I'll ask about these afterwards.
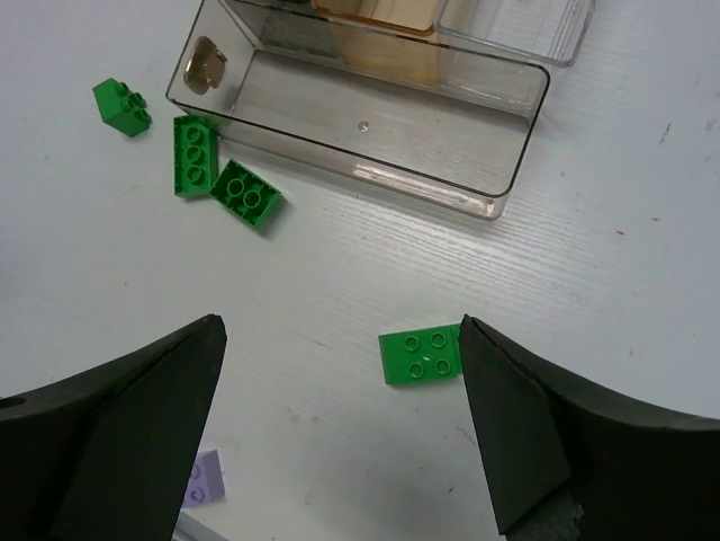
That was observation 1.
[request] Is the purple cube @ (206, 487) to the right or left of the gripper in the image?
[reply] Left.
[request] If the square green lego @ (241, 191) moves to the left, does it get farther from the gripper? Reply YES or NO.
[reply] YES.
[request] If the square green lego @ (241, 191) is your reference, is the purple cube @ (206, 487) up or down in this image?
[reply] Down.
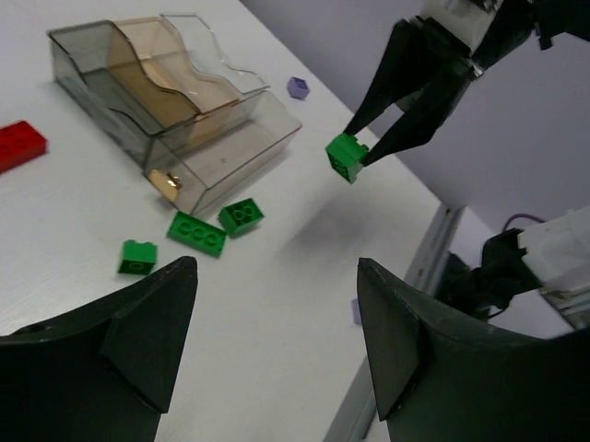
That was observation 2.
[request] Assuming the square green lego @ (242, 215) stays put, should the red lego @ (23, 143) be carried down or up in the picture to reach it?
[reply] Down.
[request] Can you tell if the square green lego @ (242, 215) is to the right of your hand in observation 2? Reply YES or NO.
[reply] NO.
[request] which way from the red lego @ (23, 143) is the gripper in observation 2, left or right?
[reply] Right.
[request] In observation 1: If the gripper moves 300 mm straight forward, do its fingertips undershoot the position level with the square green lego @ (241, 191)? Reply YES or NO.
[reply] NO.
